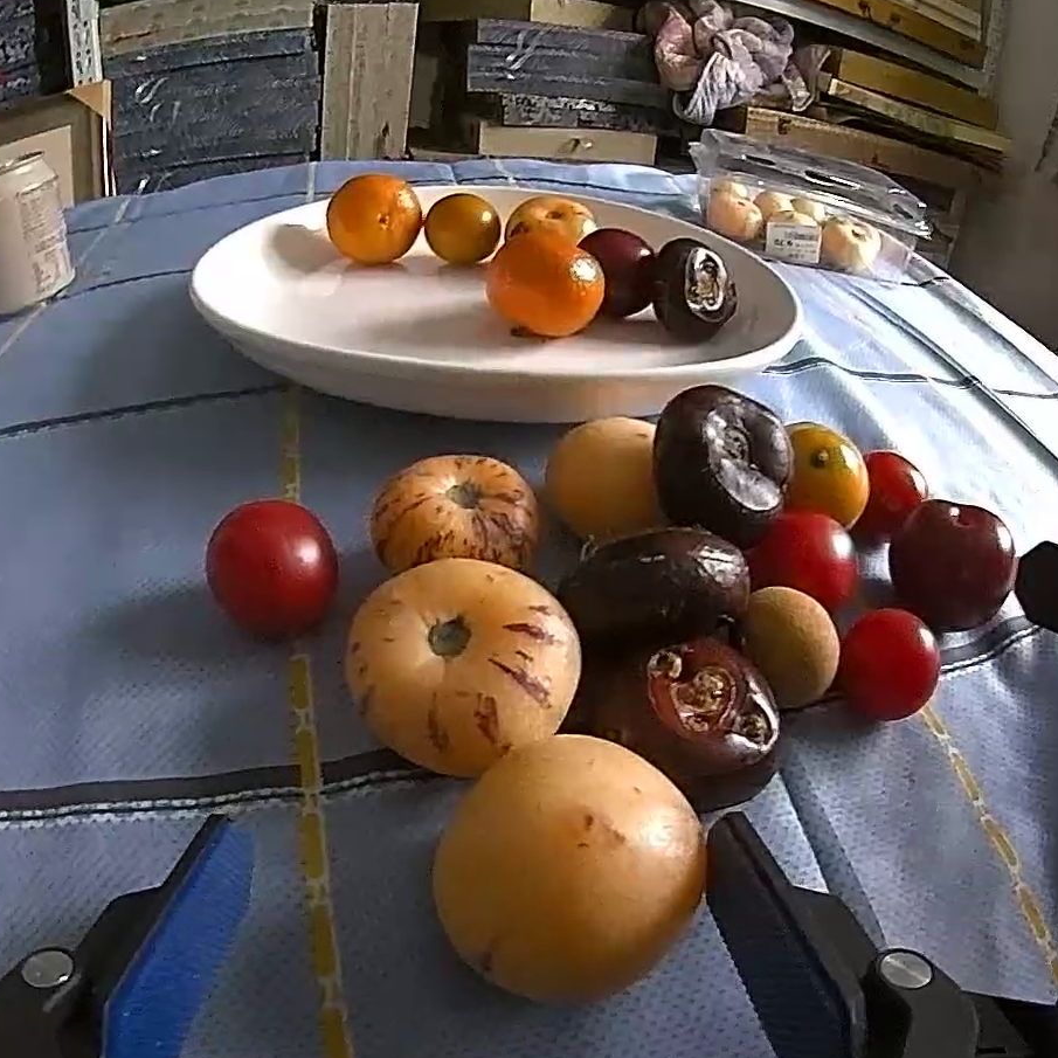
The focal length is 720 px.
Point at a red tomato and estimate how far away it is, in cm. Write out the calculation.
Position in the image: (269, 553)
Edges: (271, 500), (271, 636)
Apparent size = 636 - 500 = 136 px
Physical size ≈ 3.2 cm
Distance from the camera = focal length * physical size / apparent size = 720 * 3.2 / 136 = 16.9 cm
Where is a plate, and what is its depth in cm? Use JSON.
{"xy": [412, 337], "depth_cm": 26.9}
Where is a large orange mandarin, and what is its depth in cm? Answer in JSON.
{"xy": [541, 284], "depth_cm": 24.5}
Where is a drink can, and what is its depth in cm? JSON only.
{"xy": [8, 211], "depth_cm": 27.5}
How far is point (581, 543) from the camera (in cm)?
19.7
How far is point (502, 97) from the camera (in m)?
1.03
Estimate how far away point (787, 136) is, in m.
1.02
